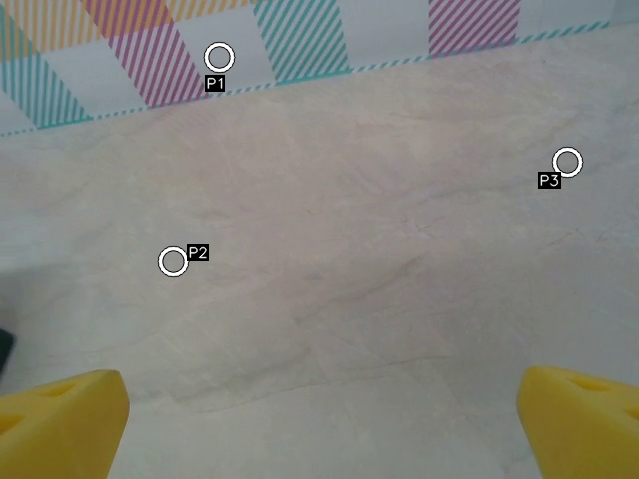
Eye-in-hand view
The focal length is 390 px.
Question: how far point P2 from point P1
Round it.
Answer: 26 centimetres

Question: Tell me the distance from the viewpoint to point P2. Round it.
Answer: 32 centimetres

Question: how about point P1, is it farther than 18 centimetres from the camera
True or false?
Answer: true

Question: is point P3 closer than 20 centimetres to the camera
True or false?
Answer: false

